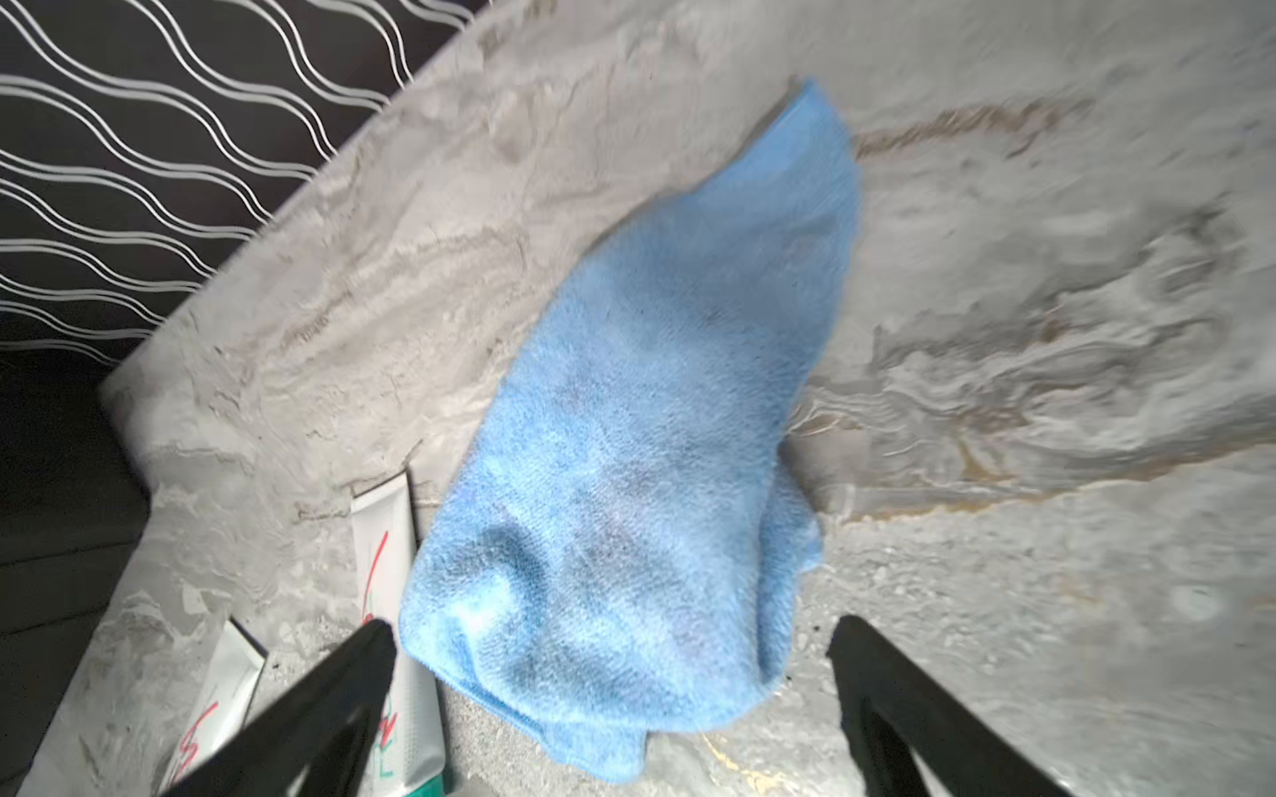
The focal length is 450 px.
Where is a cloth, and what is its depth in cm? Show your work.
Location: (643, 427)
Edges: (537, 740), (841, 124)
Apparent span = √((841 - 537)² + (740 - 124)²) = 687 px
Real span ≈ 27.6 cm
Depth = focal length × real span / apparent span = 450 × 27.6 / 687 = 18.1 cm
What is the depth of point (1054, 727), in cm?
14.5
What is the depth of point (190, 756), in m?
0.310
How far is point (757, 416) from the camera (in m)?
0.168
